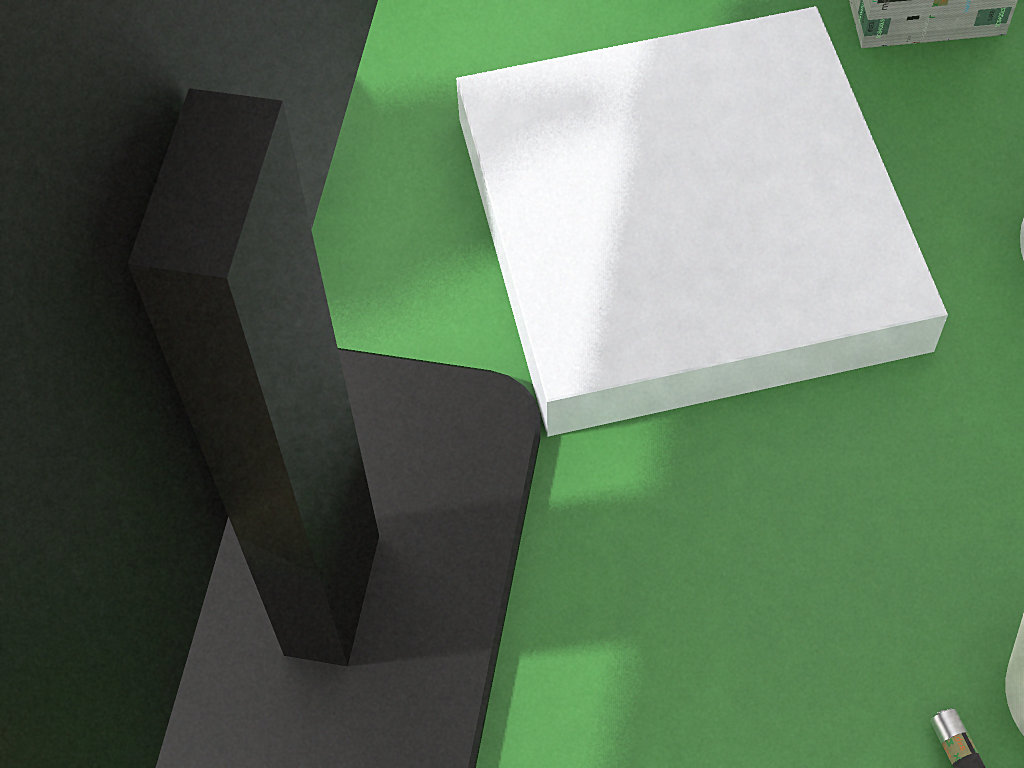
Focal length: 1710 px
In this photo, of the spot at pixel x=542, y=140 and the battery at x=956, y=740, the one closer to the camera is the battery at x=956, y=740.
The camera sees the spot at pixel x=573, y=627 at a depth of 66.3 centimeters.
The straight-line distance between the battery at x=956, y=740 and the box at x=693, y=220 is 23.6 centimeters.
